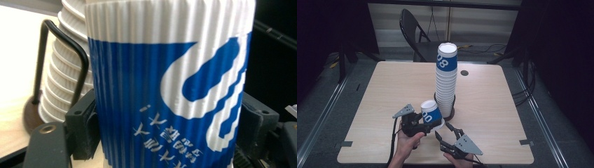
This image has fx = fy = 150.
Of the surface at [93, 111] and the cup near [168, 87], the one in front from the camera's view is the cup near [168, 87].
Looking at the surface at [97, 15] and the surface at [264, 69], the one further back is the surface at [264, 69].
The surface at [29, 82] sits 23.0 cm from the camera.
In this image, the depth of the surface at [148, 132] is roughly 5.4 cm.
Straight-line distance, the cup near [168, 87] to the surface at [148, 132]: 1.8 cm.
